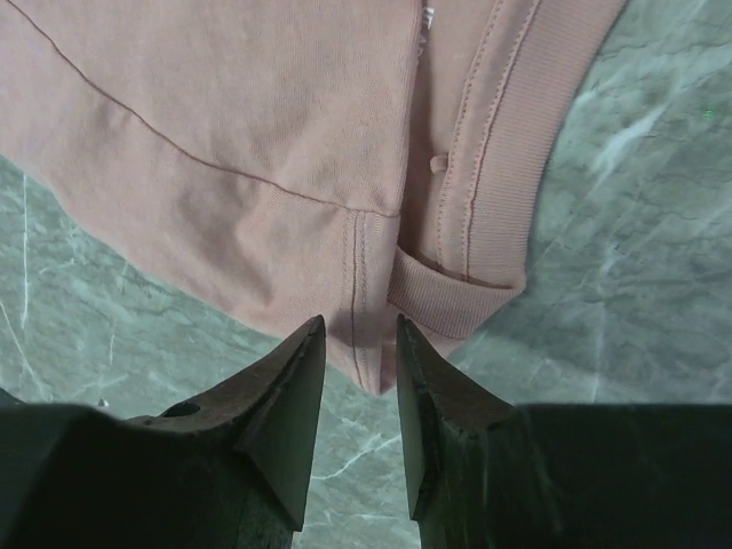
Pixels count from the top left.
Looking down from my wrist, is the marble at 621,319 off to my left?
No.
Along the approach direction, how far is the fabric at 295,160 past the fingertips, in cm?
4.2 cm.
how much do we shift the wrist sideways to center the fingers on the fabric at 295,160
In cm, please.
Left 2.1 cm.
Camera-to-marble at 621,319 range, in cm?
13.7 cm.
